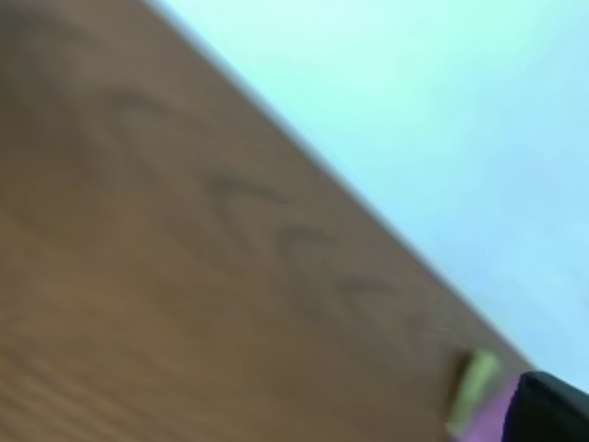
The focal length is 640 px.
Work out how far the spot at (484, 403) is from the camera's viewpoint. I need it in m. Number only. 0.811
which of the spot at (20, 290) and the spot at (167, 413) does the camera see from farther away spot at (167, 413)
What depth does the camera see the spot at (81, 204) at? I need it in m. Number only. 0.389
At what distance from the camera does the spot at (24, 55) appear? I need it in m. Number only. 0.366
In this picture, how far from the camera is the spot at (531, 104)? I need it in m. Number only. 0.582
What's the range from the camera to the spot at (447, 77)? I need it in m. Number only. 0.557
